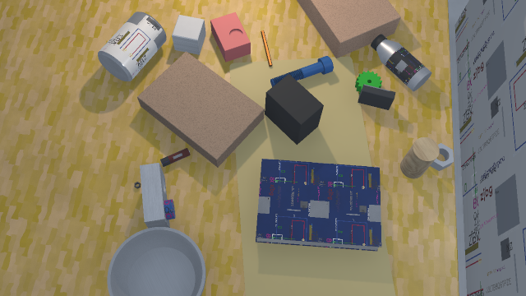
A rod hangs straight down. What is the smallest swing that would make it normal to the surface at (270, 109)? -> 90 degrees
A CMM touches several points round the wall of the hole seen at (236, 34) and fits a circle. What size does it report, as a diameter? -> 1 inch
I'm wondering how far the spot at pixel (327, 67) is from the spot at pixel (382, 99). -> 5 inches
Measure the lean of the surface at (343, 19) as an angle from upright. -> 90 degrees
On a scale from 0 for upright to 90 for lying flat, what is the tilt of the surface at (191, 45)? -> 0 degrees
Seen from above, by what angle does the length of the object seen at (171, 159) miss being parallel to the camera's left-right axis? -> 27 degrees
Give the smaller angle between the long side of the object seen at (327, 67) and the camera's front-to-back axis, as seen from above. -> 63 degrees
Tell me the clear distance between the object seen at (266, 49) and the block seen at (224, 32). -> 1 inch
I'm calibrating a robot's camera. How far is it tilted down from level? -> 66 degrees
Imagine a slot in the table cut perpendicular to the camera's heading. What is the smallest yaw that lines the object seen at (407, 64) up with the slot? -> 50 degrees
